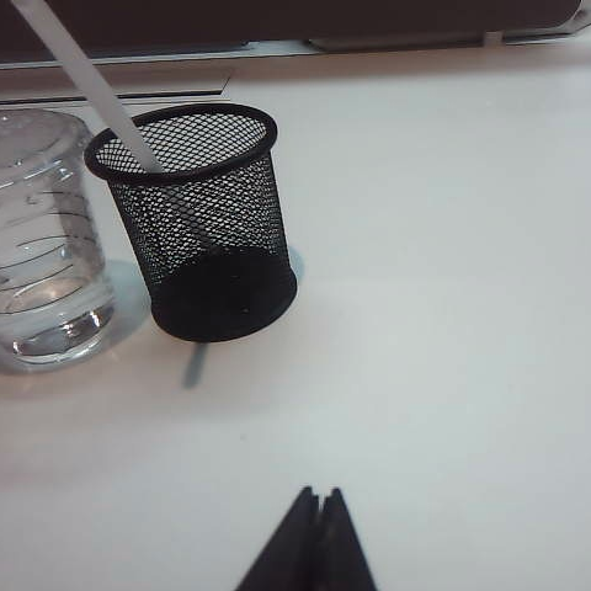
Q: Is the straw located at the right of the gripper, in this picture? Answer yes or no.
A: No.
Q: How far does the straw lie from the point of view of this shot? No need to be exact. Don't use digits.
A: Twenty-two centimetres.
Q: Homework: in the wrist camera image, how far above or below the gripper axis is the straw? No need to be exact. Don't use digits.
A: Three centimetres up.
